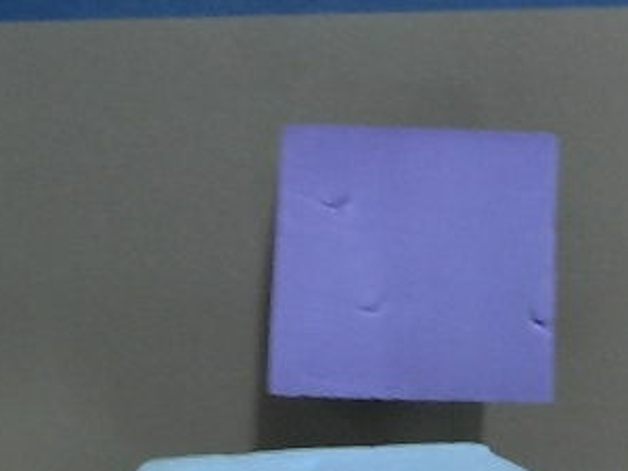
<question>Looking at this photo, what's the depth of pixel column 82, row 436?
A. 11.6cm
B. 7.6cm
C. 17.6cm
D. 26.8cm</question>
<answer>D.</answer>
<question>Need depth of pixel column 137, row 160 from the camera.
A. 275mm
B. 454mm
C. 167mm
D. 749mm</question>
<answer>A.</answer>
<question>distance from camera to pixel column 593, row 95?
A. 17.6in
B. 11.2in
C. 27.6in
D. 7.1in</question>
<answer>B.</answer>
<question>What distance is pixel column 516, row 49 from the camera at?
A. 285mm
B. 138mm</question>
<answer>A.</answer>
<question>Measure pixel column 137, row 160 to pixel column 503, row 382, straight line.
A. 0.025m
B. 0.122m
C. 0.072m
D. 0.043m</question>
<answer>B.</answer>
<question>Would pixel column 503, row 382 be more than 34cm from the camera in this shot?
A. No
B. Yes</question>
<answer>A.</answer>
